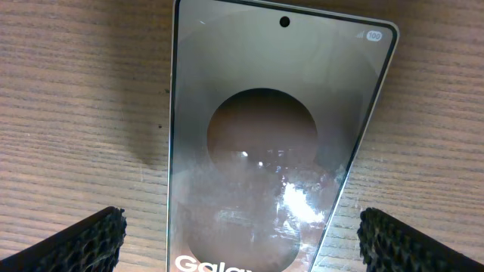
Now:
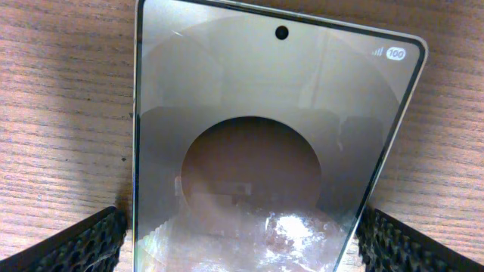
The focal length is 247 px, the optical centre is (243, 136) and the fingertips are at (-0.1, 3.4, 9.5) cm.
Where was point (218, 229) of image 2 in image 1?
[235, 181]
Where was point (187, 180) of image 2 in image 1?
[210, 143]
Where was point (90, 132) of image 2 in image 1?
[135, 105]
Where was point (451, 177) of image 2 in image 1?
[428, 140]
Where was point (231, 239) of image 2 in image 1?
[246, 190]
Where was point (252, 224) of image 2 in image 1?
[263, 177]
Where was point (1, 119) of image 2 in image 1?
[66, 95]
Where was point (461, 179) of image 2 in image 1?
[437, 141]
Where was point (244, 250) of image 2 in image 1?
[256, 199]
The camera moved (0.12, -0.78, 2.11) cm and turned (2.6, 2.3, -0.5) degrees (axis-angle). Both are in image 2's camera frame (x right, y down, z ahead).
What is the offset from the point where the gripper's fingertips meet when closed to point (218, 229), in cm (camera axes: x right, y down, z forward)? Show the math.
In image 1: (235, 181)
Lens distortion: small
With the camera's turn undone = (235, 181) rotated by (-2.6, -2.3, 0.5) degrees = (224, 193)
Shift in y = 193 − 229 = -36 px
Pixels from centre = 193 − 136 = 57 px
Depth = (focal length × move down − pixels from centre × move ahead) ÷ shift = (247 × (-0.78) − 57 × 2.11) ÷ (-36) = (-192.66 − 120.27) ÷ (-36) = -312.93 ÷ (-36) = 8.7 cm
Right of the camera = (x − centre x) × depth ÷ focal length = (218 − 243) × 8.7 ÷ 247 = -0.9 cm
Down from the camera = (y − centre y) × depth ÷ focal length = (229 − 136) × 8.7 ÷ 247 = 3.3 cm
Offset = (right, down, depth) − fingertips = (-0.9, 3.3, 8.7) − (-0.1, 3.4, 9.5) = (-0.8, -0.1, -0.8) cm
Between the fingers? yes
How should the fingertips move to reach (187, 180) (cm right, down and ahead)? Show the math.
In image 1: (210, 143)
Lens distortion: small
With the camera's turn undone = (210, 143) rotated by (-2.6, -2.3, 0.5) degrees = (200, 154)
Shift in y = 154 − 180 = -26 px
Pixels from centre = 154 − 136 = 18 px
Depth = (focal length × move down − pixels from centre × move ahead) ÷ shift = (247 × (-0.78) − 18 × 2.11) ÷ (-26) = (-192.66 − 37.98) ÷ (-26) = -230.64 ÷ (-26) = 8.9 cm
Right of the camera = (x − centre x) × depth ÷ focal length = (187 − 243) × 8.9 ÷ 247 = -2.0 cm
Down from the camera = (y − centre y) × depth ÷ focal length = (180 − 136) × 8.9 ÷ 247 = 1.6 cm
Offset = (right, down, depth) − fingertips = (-2.0, 1.6, 8.9) − (-0.1, 3.4, 9.5) = (-1.9, -1.8, -0.6) cm
Between the fingers? no
